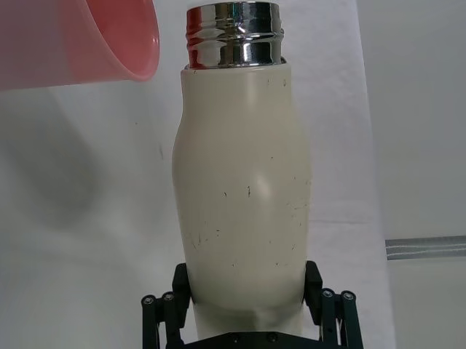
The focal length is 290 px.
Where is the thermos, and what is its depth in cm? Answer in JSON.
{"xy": [245, 196], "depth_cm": 11.9}
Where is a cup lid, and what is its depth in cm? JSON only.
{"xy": [234, 35], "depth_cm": 10.6}
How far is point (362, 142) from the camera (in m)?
0.517
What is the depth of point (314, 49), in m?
0.530
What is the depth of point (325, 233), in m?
0.523
